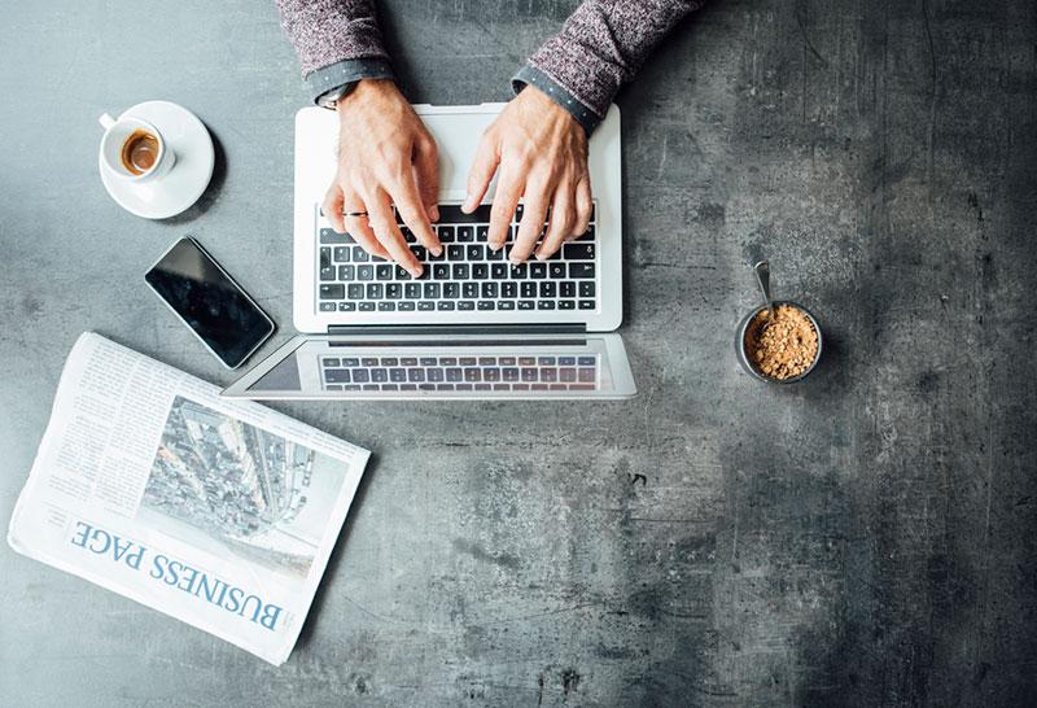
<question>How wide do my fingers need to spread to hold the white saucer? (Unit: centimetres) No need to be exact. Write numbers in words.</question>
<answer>Twelve centimetres</answer>
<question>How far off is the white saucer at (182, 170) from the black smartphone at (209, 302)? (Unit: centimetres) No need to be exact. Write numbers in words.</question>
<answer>Fourteen centimetres</answer>
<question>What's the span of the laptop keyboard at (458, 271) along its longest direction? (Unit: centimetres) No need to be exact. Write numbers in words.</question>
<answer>Twenty-seven centimetres</answer>
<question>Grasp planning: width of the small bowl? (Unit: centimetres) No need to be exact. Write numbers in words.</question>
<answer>Nine centimetres</answer>
